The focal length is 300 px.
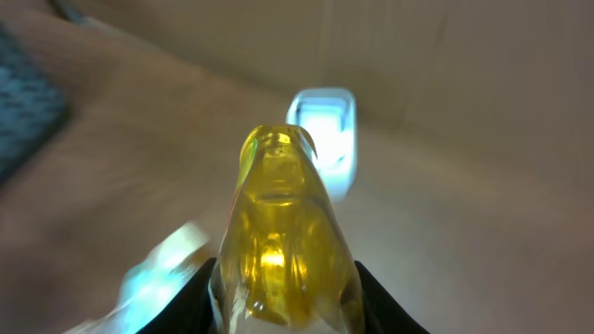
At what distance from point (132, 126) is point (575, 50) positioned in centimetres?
60.2

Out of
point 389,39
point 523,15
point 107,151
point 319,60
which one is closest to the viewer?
point 523,15

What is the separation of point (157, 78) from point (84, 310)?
405 millimetres

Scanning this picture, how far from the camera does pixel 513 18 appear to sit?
287 millimetres

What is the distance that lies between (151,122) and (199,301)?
0.520 meters

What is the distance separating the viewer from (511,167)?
17.31 inches

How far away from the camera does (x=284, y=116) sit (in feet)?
1.714

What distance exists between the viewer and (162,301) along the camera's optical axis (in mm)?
339

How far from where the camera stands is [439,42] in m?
0.340

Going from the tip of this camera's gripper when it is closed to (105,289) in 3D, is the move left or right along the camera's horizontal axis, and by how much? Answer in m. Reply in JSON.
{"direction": "left", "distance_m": 0.248}

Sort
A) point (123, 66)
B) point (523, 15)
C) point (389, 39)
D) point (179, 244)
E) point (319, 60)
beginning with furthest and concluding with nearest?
1. point (123, 66)
2. point (319, 60)
3. point (179, 244)
4. point (389, 39)
5. point (523, 15)

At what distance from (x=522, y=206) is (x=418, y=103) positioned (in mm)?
211

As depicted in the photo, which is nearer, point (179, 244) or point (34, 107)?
point (179, 244)

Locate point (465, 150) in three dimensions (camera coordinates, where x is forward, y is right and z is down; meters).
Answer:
(0.457, 0.262, -0.022)

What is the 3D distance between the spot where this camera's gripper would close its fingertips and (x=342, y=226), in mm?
339

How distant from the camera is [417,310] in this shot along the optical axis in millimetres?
368

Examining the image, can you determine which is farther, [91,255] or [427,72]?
[91,255]

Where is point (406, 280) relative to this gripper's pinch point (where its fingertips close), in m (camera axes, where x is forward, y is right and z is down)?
(0.291, 0.145, 0.114)

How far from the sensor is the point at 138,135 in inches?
20.14

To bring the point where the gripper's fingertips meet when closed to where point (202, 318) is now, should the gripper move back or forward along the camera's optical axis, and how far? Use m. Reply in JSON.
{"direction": "back", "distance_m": 0.022}

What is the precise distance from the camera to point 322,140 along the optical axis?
40.6 cm

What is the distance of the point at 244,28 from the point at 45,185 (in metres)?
0.400

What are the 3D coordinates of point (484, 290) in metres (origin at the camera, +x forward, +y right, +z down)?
(0.376, 0.240, 0.158)

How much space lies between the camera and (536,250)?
1.304 feet

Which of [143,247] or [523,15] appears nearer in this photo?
[523,15]

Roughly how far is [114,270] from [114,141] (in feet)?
0.720

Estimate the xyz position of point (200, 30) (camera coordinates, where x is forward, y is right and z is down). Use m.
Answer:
(0.533, -0.166, -0.241)
